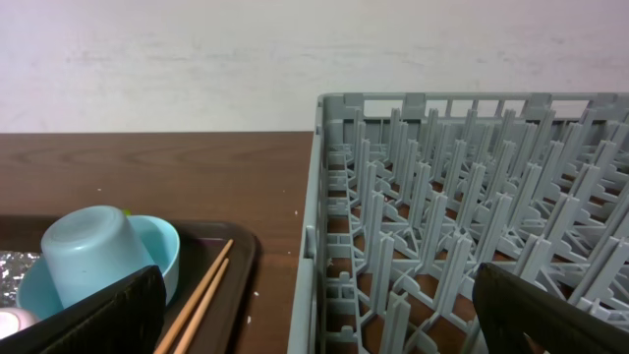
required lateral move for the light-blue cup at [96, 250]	left
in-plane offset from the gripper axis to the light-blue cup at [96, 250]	0.157 metres to the left, then 0.074 metres down
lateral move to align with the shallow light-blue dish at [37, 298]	0.217 metres to the left
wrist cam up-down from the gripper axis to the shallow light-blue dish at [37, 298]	0.121 metres down
